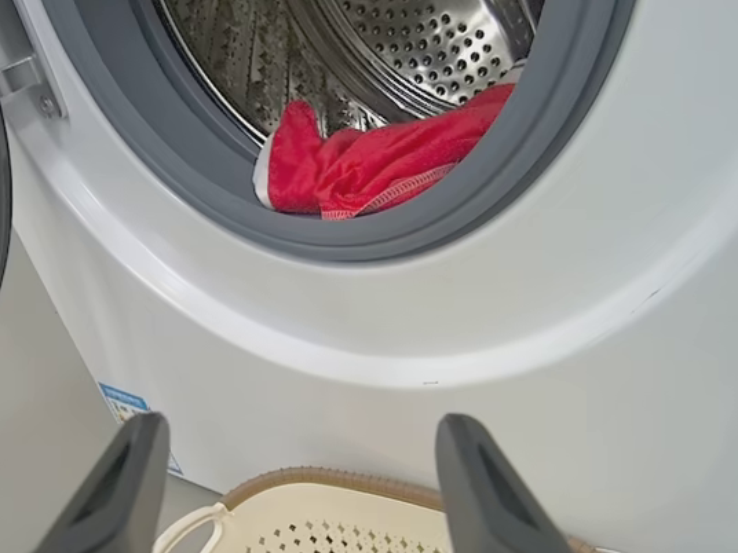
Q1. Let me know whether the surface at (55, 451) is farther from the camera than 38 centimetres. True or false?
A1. true

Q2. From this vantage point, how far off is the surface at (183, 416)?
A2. about 58.0 centimetres

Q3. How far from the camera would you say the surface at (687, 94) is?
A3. about 28.7 centimetres

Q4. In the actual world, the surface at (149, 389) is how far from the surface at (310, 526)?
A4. about 19.7 centimetres

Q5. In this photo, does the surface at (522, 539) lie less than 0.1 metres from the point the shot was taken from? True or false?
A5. true

